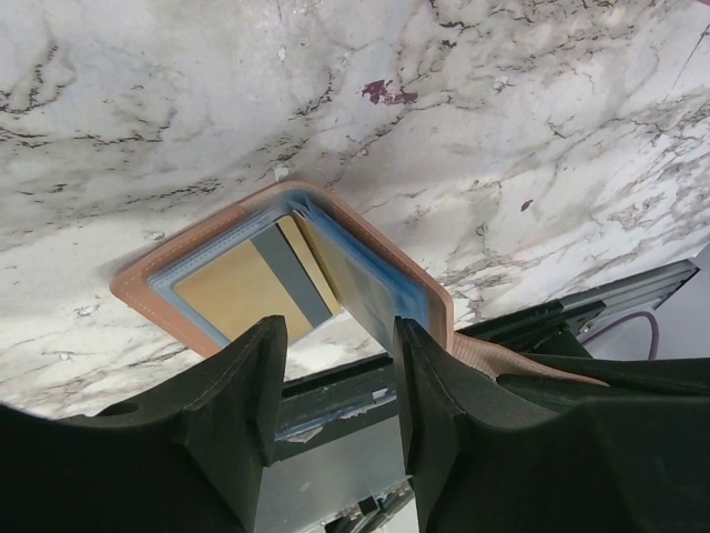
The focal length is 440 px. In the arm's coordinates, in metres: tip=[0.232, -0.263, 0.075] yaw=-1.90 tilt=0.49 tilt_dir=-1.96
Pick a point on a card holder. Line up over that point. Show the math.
Card holder: pixel (156, 291)
Going straight down, the gripper lands at: (279, 226)
Error right in the picture ≈ -0.054 m
Error up in the picture ≈ -0.012 m
Picture right, in the arm's axes = (cos(yaw), sin(yaw)) = (cos(-1.90), sin(-1.90)) = (-0.323, -0.946)
Picture up, in the arm's axes = (-sin(yaw), cos(yaw)) = (0.946, -0.323)
Move = error right × picture right + error up × picture up = -0.054 × (-0.323, -0.946) + (-0.012) × (0.946, -0.323) = (0.006, 0.055) m
New position = tip + move = (0.232, -0.263) + (0.006, 0.055) = (0.238, -0.208) m
Distance to move = √(0.006² + 0.055²) = 0.055 m
Lined up to begin with (within 0.02 m)? 0.055 ≥ 0.02, so no
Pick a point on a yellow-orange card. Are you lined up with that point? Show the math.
Yellow-orange card: pixel (232, 291)
Going straight down, the gripper lands at: (279, 226)
Error right in the picture ≈ -0.027 m
Error up in the picture ≈ -0.028 m
Picture right, in the arm's axes = (cos(yaw), sin(yaw)) = (cos(-1.90), sin(-1.90)) = (-0.323, -0.946)
Picture up, in the arm's axes = (-sin(yaw), cos(yaw)) = (0.946, -0.323)
Move = error right × picture right + error up × picture up = -0.027 × (-0.323, -0.946) + (-0.028) × (0.946, -0.323) = (-0.018, 0.035) m
New position = tip + move = (0.232, -0.263) + (-0.018, 0.035) = (0.214, -0.228) m
Distance to move = √((-0.018)² + 0.035²) = 0.039 m
Lined up (within 0.02 m)? 0.039 ≥ 0.02, so no
